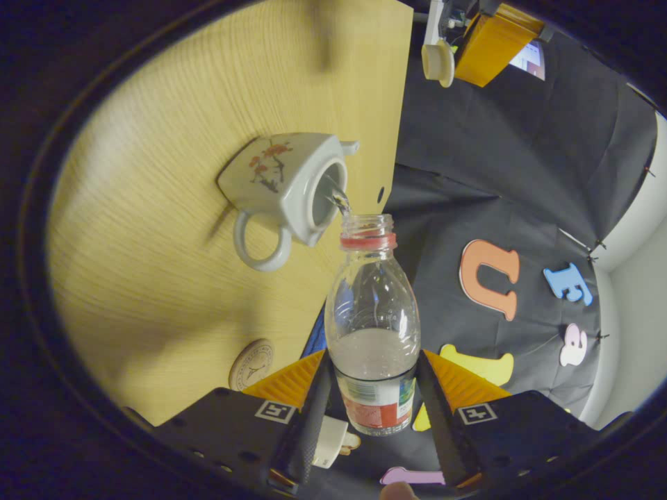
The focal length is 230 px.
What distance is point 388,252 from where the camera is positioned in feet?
0.386

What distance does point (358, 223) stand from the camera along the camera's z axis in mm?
116

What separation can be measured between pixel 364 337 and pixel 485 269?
2.712 feet

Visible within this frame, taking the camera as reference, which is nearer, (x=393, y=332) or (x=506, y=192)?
(x=393, y=332)

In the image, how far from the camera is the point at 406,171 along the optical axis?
1009 mm

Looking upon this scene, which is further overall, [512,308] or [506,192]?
[506,192]

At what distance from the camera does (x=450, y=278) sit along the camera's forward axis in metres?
0.689

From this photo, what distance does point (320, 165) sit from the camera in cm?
12.0

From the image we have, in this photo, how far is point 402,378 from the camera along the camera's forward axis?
0.357 ft

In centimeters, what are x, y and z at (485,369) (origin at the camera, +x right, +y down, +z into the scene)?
(47.8, 46.0, 50.6)

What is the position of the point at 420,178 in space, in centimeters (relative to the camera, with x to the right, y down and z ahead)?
(41.2, -41.0, 98.9)

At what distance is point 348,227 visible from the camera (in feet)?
0.385

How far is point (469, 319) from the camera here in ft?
2.004

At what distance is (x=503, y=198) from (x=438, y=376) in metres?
1.251

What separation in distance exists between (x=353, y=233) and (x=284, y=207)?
39mm

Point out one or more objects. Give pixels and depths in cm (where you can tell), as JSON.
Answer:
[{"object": "coaster", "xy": [251, 363]}, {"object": "bottle", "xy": [372, 323], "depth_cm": 10.9}, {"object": "teapot", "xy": [283, 187], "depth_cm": 10.5}, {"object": "lid", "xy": [438, 61]}]

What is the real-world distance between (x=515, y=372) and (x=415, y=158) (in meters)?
1.175
